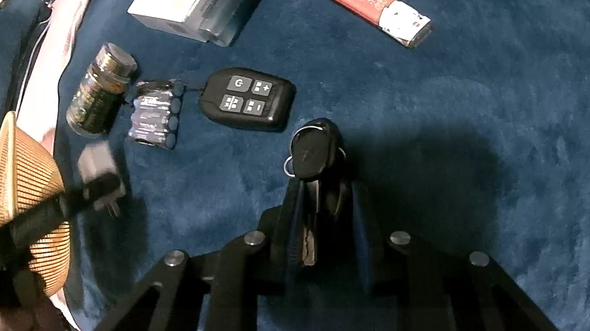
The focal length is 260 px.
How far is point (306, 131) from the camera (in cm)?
13.0
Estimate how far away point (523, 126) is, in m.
0.108
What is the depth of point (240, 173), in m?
0.146
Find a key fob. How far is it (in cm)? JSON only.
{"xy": [236, 98], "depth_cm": 14.3}
